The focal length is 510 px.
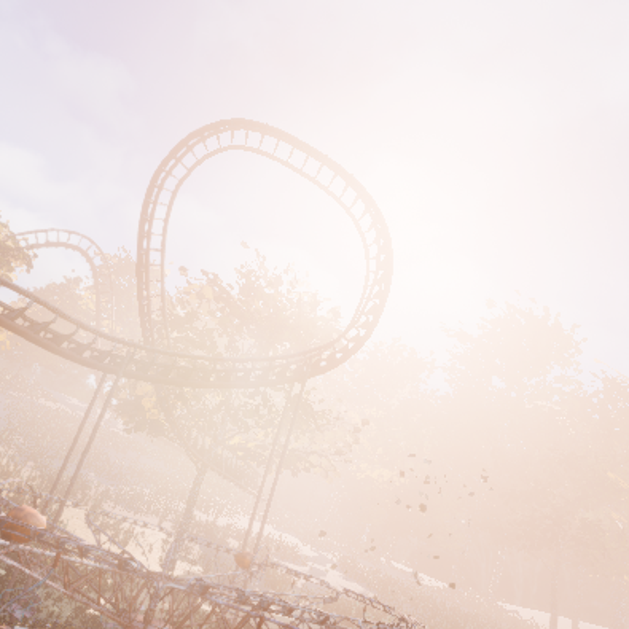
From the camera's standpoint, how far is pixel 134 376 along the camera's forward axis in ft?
64.9

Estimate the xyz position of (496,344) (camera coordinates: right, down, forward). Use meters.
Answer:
(24.97, 4.52, 71.60)

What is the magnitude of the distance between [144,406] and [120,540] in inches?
340

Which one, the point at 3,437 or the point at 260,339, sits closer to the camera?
the point at 260,339

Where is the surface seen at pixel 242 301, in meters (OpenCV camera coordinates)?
(-4.45, -0.64, 31.01)

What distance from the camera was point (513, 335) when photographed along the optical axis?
2735 inches

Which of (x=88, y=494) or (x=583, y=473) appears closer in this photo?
(x=88, y=494)

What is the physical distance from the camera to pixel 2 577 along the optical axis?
58.7 feet

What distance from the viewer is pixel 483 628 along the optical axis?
48.0m

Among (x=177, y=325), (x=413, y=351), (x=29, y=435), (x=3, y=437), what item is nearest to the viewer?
(x=177, y=325)

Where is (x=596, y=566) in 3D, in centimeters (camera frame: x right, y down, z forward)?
(3155, 2856, 5765)

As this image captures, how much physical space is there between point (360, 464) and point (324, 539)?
35.8 ft

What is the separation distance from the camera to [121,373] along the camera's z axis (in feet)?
61.2

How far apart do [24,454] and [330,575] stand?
94.2 ft

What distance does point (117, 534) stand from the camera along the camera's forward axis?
98.2 ft

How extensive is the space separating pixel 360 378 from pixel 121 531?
1544 inches

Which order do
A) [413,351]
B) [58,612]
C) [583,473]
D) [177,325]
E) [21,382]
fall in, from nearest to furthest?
[58,612] → [177,325] → [583,473] → [413,351] → [21,382]

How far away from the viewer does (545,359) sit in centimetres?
6724

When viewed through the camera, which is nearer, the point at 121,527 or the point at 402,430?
the point at 121,527

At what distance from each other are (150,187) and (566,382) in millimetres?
65190

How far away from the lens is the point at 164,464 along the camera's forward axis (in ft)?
241

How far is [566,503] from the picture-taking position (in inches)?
2261

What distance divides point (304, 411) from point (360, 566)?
32.9m
